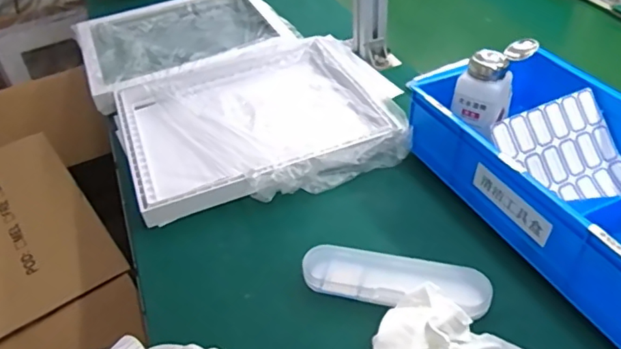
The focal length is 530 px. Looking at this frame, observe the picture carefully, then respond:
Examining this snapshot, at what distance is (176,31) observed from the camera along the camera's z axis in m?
0.954

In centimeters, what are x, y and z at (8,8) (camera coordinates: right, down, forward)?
(-99.0, -54.5, 173.0)

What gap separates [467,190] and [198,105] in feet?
1.284

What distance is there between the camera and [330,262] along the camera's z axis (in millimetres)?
528

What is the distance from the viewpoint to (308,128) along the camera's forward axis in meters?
0.676

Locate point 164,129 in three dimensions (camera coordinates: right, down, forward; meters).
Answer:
(-0.199, -0.061, 0.720)

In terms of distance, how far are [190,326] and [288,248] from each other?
12.6 cm

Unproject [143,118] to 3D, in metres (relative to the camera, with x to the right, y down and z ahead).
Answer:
(-0.237, -0.079, 0.750)

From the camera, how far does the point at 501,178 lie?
0.508 m

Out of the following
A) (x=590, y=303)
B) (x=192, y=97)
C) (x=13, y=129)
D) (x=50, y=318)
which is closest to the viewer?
(x=590, y=303)

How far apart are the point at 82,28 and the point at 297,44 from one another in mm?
413

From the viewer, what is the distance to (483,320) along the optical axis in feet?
1.562

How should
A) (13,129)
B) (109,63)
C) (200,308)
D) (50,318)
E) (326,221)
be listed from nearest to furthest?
1. (200,308)
2. (326,221)
3. (50,318)
4. (109,63)
5. (13,129)

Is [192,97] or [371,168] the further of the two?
[192,97]

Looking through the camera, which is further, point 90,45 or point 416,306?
point 90,45

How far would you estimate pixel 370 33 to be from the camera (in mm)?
802

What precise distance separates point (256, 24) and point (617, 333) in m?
0.709

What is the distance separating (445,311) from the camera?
1.493 feet

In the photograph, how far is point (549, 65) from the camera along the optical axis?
2.090 ft

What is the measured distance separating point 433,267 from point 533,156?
0.169 meters

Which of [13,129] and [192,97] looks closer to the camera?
[192,97]

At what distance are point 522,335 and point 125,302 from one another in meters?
0.496

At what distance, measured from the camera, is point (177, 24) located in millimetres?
972
